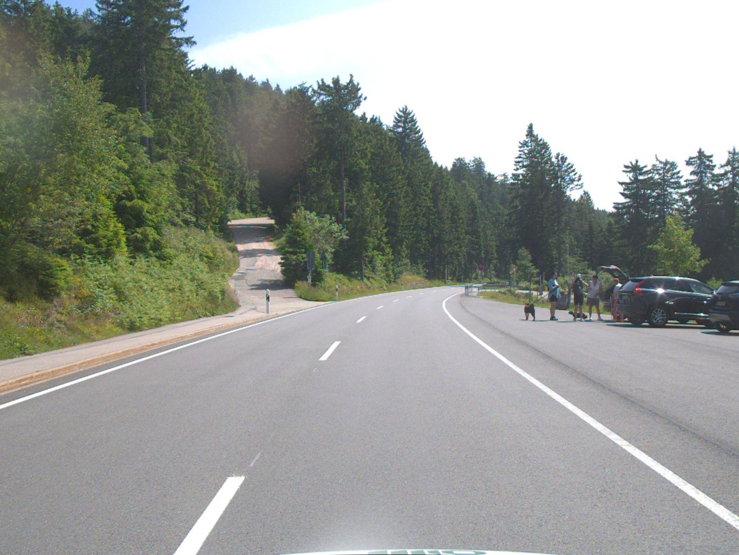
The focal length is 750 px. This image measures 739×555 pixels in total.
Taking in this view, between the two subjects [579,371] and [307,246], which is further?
[307,246]

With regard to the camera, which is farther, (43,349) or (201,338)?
(201,338)

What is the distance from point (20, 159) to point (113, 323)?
5.18 meters

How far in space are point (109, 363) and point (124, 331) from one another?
8489 millimetres

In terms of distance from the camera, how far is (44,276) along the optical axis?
66.8 ft

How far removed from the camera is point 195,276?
34.3 meters

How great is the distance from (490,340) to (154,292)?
42.6 ft

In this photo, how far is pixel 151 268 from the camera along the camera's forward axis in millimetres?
30650

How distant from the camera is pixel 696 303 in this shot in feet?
82.0

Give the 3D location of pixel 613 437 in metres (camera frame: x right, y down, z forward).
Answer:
(2.35, 1.47, 7.13)

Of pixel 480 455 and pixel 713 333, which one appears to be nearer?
pixel 480 455

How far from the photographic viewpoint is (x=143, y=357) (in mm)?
14652

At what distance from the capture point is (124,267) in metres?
27.1

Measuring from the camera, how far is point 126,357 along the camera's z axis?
14396 mm

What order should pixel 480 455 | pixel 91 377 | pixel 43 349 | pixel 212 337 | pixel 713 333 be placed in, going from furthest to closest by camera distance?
pixel 713 333, pixel 212 337, pixel 43 349, pixel 91 377, pixel 480 455

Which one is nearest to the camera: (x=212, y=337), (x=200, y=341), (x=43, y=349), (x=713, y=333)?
(x=43, y=349)

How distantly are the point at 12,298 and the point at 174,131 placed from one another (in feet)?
167

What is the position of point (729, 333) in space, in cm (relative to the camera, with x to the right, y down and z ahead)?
(1062, 157, 2172)

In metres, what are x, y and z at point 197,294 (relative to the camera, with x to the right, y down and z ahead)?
(-7.70, 0.74, 33.63)

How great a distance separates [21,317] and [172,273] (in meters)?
12.9

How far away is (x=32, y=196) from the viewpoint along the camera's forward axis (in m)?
20.3

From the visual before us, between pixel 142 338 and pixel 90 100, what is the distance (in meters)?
6.33

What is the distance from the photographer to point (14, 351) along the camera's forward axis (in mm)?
15041
